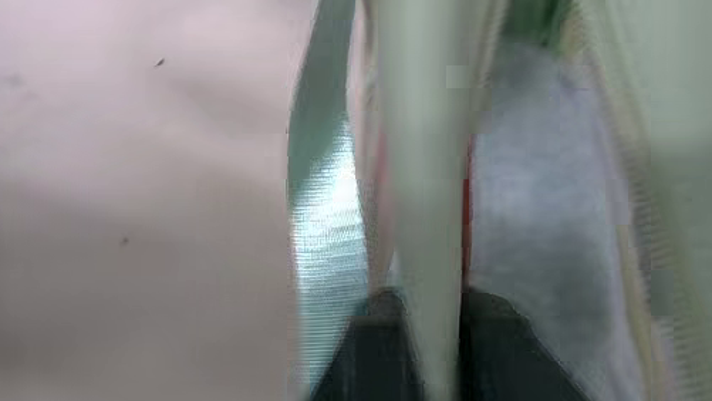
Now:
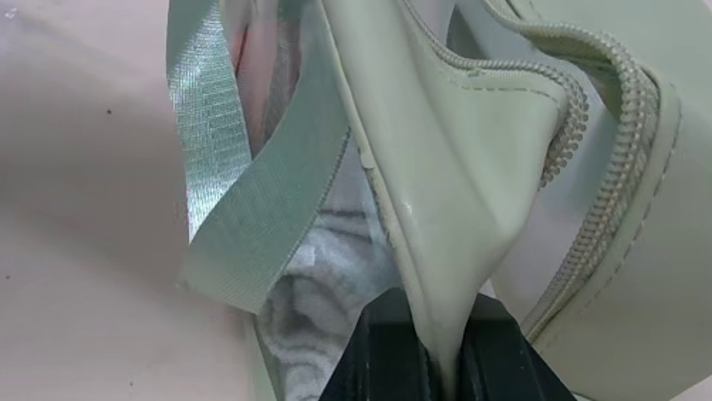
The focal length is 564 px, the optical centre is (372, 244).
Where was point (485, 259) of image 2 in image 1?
moved
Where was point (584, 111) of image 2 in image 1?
out of view
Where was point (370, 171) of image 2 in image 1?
moved
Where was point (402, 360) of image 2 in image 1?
on the gripper
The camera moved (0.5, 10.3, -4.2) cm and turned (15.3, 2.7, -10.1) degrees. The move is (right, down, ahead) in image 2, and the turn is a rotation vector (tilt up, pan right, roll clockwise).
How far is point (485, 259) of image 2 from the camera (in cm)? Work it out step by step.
In image 1: it moved, so can't triangulate
Depth ≈ 7.8 cm
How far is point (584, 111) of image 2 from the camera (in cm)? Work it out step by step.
In image 1: out of view, so can't triangulate
Depth ≈ 8.5 cm
